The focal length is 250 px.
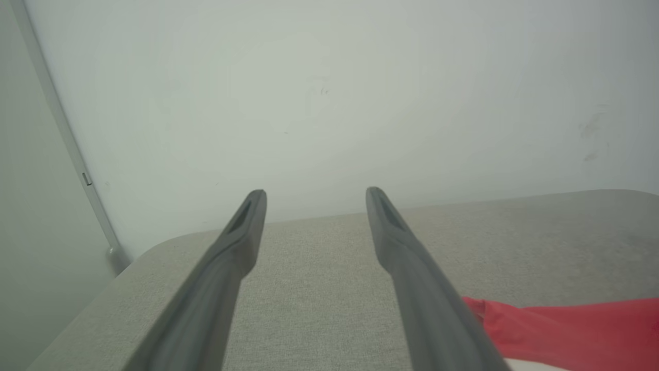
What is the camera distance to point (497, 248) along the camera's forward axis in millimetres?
369

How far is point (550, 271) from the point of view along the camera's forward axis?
313mm

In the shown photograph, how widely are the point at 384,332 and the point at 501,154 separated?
25.14 inches

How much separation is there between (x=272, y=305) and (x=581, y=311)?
1.106 ft

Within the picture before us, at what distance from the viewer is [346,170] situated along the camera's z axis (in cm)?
68.8

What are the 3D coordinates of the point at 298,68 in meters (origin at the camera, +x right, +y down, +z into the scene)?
(-0.072, -0.257, 0.606)

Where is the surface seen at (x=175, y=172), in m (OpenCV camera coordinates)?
(-0.415, -0.010, 0.678)

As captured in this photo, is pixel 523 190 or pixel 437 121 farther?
pixel 523 190

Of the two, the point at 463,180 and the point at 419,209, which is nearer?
the point at 419,209

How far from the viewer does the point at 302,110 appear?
636 mm

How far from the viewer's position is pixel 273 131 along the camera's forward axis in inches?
25.59

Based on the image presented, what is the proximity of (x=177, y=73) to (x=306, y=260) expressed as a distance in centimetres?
54.0

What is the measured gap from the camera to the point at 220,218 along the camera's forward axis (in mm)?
726

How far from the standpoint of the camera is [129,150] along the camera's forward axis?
653 mm

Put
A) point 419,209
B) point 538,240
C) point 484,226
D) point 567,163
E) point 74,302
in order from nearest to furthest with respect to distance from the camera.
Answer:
1. point 538,240
2. point 484,226
3. point 419,209
4. point 74,302
5. point 567,163

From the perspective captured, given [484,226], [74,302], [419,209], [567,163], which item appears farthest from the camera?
[567,163]

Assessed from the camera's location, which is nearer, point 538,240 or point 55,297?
point 538,240

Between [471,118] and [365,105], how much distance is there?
0.281 metres

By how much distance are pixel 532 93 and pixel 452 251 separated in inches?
21.36

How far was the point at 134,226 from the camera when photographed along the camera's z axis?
0.735 m

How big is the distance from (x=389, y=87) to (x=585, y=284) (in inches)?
20.18

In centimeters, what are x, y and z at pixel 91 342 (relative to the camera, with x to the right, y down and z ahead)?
(-29.3, 20.6, 29.0)

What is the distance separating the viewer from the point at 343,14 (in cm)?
57.4
